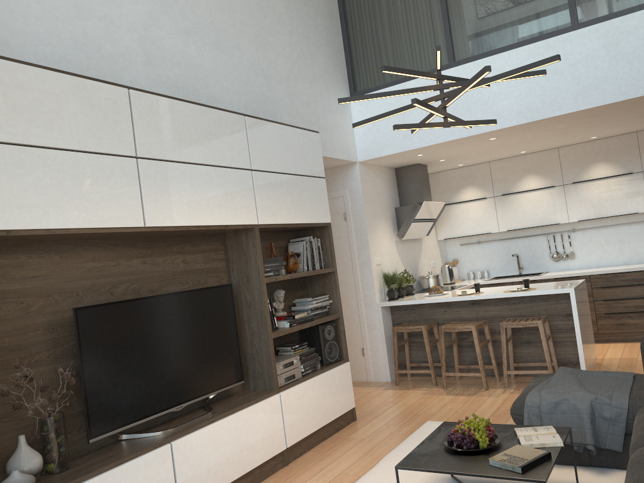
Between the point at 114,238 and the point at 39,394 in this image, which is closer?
the point at 39,394

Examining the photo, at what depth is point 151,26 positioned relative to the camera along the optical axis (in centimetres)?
377

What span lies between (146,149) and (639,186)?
18.9 ft

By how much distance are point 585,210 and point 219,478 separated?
5486mm

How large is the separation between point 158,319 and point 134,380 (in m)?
0.38

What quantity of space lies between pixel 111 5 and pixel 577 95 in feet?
12.6

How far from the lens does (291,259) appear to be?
440 cm

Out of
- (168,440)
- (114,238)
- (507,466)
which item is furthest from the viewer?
(114,238)

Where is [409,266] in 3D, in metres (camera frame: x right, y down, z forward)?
(1.08, 0.31, 6.89)

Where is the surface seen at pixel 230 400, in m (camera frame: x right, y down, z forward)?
(-0.62, 1.07, 3.77)

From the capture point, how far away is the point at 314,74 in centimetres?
553

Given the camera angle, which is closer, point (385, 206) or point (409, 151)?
point (409, 151)

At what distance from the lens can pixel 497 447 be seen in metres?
2.79

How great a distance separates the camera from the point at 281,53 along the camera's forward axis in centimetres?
508

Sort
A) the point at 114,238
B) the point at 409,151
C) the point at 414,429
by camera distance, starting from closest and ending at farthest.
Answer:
the point at 114,238, the point at 414,429, the point at 409,151

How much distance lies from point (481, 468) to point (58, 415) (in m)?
2.03

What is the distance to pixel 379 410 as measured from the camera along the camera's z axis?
4.95 metres

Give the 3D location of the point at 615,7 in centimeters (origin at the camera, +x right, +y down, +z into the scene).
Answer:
(251, -200, 477)

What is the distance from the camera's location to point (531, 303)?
213 inches

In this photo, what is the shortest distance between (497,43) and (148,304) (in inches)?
160

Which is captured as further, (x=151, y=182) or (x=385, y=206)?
(x=385, y=206)

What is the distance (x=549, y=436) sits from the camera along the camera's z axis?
2775mm

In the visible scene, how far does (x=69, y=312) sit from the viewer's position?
2.99m
